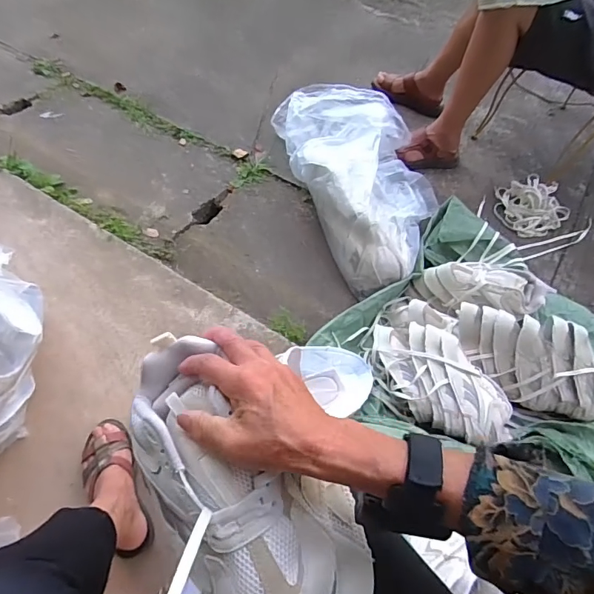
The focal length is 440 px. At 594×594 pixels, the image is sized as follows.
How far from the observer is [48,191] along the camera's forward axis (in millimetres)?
1123

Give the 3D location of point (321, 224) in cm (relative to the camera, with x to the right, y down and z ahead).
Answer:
(6.3, -18.3, 110.3)

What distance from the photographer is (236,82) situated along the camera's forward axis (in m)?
1.468

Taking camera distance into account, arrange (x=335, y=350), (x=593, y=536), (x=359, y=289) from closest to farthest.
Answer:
1. (x=593, y=536)
2. (x=335, y=350)
3. (x=359, y=289)

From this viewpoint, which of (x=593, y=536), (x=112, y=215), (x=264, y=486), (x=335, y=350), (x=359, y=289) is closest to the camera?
(x=593, y=536)

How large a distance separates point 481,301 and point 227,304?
1.725ft

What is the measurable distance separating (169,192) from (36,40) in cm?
101.5

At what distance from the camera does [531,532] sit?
9.88 inches

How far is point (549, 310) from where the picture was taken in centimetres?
88.4

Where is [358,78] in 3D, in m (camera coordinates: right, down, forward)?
(0.215, -0.759, 1.518)

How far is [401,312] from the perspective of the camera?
932mm

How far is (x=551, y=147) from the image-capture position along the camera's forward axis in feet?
3.951

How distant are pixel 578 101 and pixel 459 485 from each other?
1420 millimetres

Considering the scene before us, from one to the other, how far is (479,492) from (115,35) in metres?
1.937

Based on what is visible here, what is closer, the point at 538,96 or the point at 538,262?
the point at 538,262

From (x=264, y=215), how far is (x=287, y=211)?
62mm

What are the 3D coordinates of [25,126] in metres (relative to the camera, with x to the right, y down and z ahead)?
(-0.820, -0.516, 1.318)

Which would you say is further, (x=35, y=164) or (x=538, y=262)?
(x=35, y=164)

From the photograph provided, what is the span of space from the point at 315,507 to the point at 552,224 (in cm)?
97.8

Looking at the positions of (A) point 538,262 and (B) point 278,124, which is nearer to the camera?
(A) point 538,262

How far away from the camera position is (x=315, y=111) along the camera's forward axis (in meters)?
1.156

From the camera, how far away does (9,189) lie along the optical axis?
110.5 cm

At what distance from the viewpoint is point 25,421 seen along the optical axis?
31.09 inches
